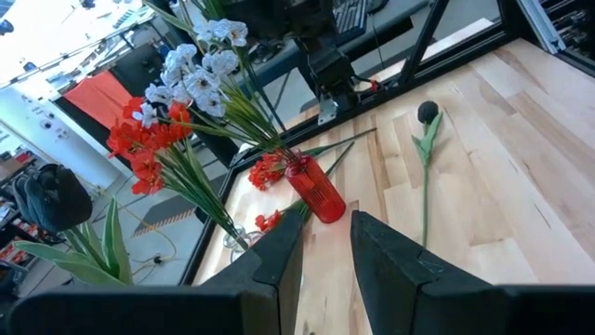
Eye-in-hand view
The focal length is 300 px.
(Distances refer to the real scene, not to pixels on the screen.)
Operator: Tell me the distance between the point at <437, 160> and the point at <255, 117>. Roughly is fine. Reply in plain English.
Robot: The distance of the point at <437, 160> from the point at <255, 117> is about 288 millimeters.
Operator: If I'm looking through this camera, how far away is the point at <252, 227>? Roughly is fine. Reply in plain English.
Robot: The point at <252, 227> sits 619 millimeters from the camera.
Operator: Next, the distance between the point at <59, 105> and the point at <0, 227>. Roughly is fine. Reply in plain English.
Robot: The point at <59, 105> and the point at <0, 227> sit about 3306 millimeters from each other.
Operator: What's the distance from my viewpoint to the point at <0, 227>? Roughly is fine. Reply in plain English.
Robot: Measured from the camera, the point at <0, 227> is 2517 millimeters away.
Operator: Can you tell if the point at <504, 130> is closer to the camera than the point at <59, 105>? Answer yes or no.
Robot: yes
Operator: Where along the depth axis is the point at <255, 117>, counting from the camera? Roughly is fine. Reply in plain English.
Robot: From the viewpoint of this photo, the point at <255, 117> is 382 millimeters away.
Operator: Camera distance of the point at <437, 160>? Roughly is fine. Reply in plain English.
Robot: From the lens, the point at <437, 160> is about 467 millimeters away.
